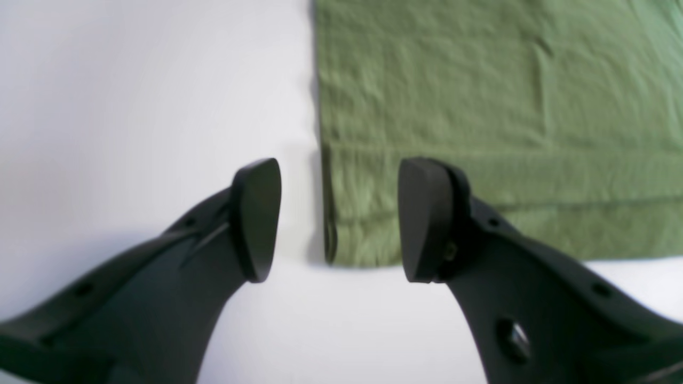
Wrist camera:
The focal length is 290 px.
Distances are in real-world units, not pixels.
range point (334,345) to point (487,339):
5 inches
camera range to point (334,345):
7 inches
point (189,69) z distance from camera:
9 inches
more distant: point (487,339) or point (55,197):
Point (55,197)
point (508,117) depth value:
9 inches
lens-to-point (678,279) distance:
9 inches
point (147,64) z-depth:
9 inches
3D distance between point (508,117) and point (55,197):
13 inches
